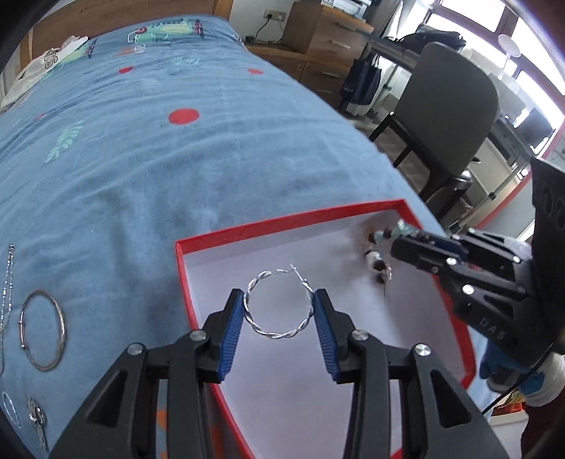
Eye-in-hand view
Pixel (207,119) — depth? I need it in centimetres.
24.9 cm
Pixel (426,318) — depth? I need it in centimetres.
16.8 cm
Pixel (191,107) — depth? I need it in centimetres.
26.2 cm
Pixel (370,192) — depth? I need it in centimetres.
24.2 cm
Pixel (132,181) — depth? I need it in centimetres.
17.0 cm
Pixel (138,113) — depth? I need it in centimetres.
23.2 cm
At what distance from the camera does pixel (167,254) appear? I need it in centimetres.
14.8 cm
